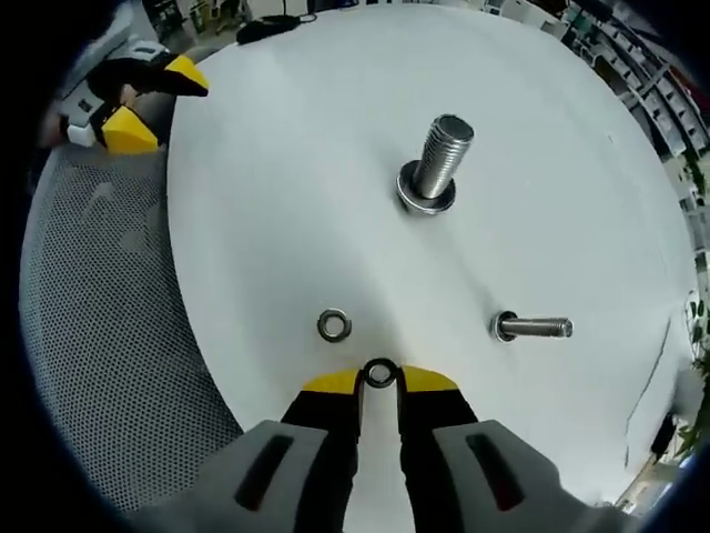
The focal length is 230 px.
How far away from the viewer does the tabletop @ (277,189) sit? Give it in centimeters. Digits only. 15
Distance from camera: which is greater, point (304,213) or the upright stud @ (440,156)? point (304,213)
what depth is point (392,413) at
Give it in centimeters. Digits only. 12
